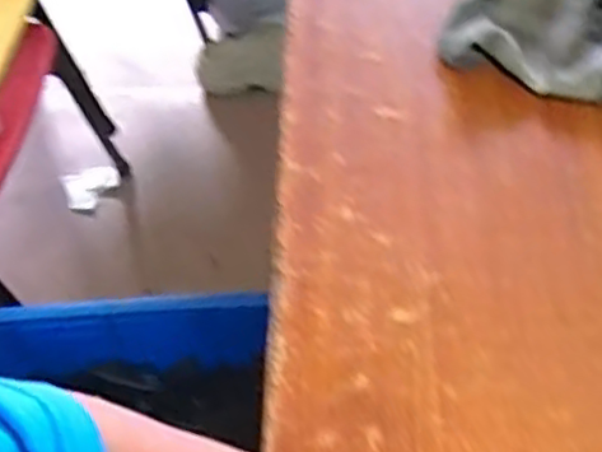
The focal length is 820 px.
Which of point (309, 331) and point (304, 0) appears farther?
point (304, 0)

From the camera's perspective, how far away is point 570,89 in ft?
1.77

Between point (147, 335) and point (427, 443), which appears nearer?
point (427, 443)

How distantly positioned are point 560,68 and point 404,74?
0.11 metres

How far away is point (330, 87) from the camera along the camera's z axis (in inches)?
21.97

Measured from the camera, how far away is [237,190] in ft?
4.44

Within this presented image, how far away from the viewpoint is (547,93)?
1.776 ft

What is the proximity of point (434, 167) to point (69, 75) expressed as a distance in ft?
2.44

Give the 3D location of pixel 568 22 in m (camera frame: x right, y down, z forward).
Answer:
(0.189, -0.144, 0.568)

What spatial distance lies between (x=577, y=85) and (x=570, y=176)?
0.07 metres

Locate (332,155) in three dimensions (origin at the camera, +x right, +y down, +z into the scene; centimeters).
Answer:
(2.0, -4.5, 52.2)

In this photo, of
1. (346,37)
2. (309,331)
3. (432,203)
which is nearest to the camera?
(309,331)

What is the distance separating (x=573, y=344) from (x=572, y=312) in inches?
0.79

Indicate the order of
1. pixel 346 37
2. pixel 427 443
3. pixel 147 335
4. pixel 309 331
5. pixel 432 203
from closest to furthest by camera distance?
1. pixel 427 443
2. pixel 309 331
3. pixel 432 203
4. pixel 346 37
5. pixel 147 335

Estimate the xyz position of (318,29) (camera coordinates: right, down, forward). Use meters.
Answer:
(0.013, -0.143, 0.599)

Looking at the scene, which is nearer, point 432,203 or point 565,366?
point 565,366

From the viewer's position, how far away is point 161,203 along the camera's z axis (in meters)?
1.33

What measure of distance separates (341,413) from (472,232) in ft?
0.46

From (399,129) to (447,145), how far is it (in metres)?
0.03

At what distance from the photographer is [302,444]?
0.40 m

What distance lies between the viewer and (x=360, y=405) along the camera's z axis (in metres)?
0.41

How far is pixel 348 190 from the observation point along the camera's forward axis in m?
0.50

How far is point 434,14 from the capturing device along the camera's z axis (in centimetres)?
61.0
